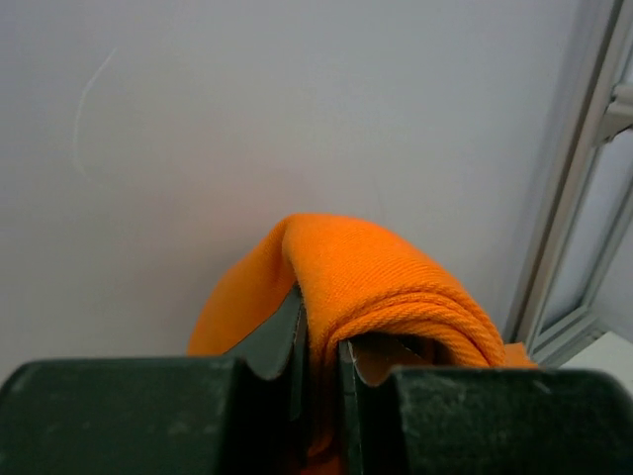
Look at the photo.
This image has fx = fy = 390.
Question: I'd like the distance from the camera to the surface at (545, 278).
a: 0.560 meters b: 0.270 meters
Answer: a

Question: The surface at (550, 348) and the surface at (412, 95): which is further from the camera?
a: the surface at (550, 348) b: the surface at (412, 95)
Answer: a

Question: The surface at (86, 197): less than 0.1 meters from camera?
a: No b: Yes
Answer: a

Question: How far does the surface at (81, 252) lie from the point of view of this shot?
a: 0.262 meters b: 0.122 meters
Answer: a

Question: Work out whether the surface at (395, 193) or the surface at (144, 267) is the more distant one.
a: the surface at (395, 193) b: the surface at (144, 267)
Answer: a

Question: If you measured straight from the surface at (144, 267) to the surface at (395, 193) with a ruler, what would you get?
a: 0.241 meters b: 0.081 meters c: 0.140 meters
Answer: a

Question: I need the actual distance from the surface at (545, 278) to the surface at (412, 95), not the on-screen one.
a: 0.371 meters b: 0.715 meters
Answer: a

